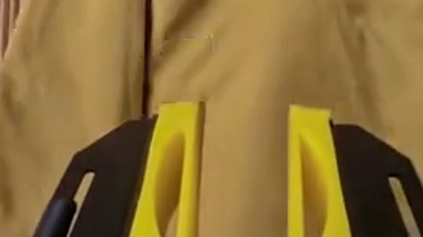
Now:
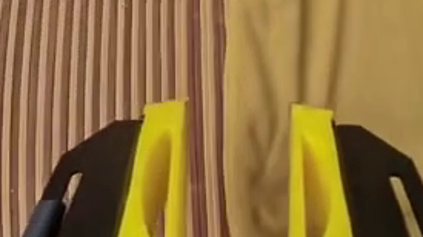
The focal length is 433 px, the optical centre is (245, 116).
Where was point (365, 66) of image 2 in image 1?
out of view
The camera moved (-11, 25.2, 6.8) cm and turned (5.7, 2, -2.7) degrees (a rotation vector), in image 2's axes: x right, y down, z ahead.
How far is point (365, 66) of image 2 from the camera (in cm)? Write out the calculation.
Same point in image 1: out of view, so can't triangulate
Estimated depth ≈ 36.6 cm
